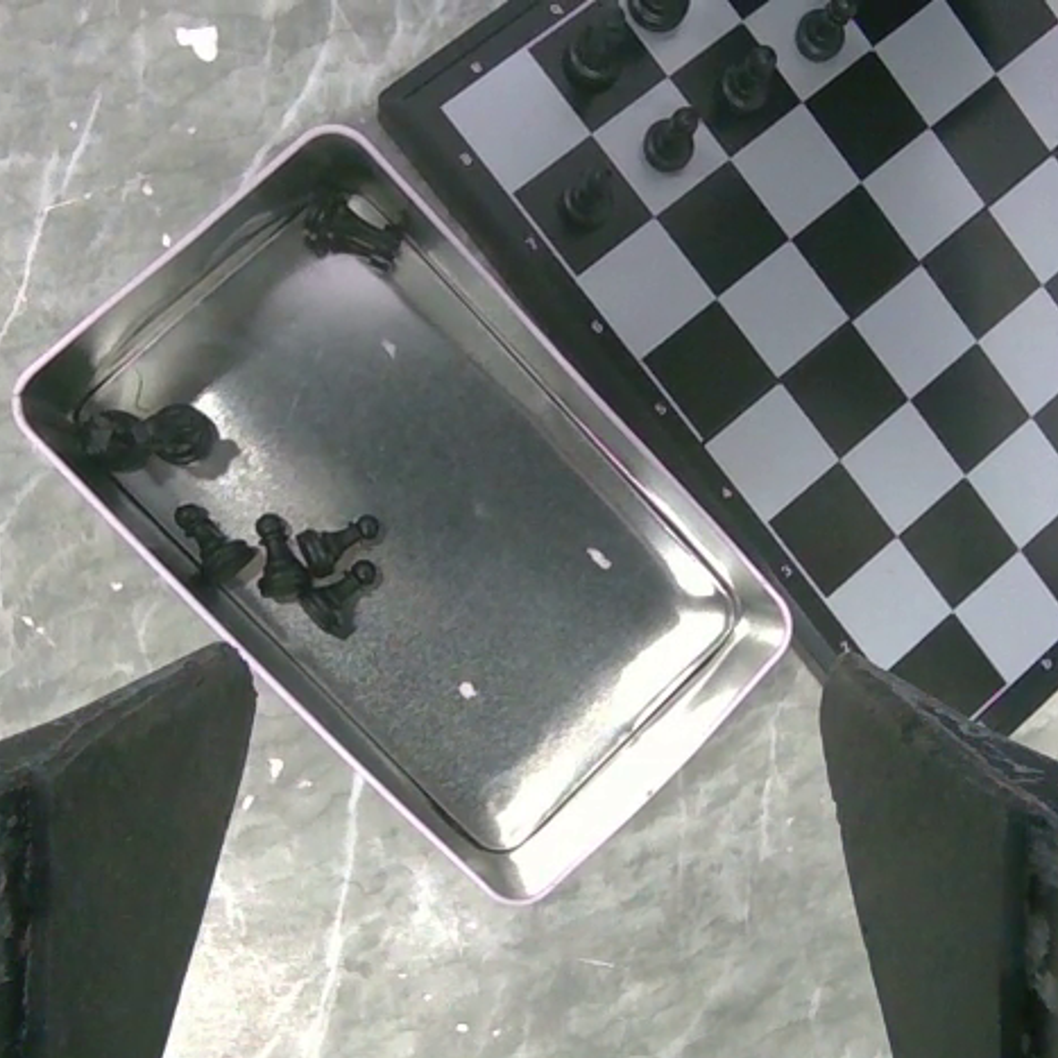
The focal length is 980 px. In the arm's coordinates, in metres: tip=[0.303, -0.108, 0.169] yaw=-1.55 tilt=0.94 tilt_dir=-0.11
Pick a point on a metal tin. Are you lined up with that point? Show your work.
Metal tin: pixel (572, 624)
Spot straight below the gripper: (459, 624)
Gap right in the image ≈ 0.036 m
Gap up in the image ≈ 0.000 m
Image right, in the arm's axes = (cos(yaw), sin(yaw)) = (cos(-1.55), sin(-1.55)) = (0.021, -1.000)
Image up, in the arm's axes = (-sin(yaw), cos(yaw)) = (1.000, 0.021)
Move = gap right * image right + gap up * image up = 0.036 * (0.021, -1.000) + 0.000 * (1.000, 0.021) = (0.001, -0.036) m
New position = tip + move = (0.303, -0.108) + (0.001, -0.036) = (0.304, -0.144) m
Length of the move = sqrt(0.001^2 + (-0.036)^2) = 0.036 m
Lined up (within 0.02 m)? 0.036 >= 0.02, so no
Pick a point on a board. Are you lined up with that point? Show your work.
Board: pixel (1018, 284)
Spot straight below the gripper: (459, 624)
Gap right in the image ≈ 0.182 m
Gap up in the image ≈ 0.115 m
Image right, in the arm's axes = (cos(yaw), sin(yaw)) = (cos(-1.55), sin(-1.55)) = (0.021, -1.000)
Image up, in the arm's axes = (-sin(yaw), cos(yaw)) = (1.000, 0.021)
Move = gap right * image right + gap up * image up = 0.182 * (0.021, -1.000) + 0.115 * (1.000, 0.021) = (0.119, -0.180) m
New position = tip + move = (0.303, -0.108) + (0.119, -0.180) = (0.422, -0.288) m
Length of the move = sqrt(0.119^2 + (-0.180)^2) = 0.216 m
Lined up (within 0.02 m)? 0.216 >= 0.02, so no
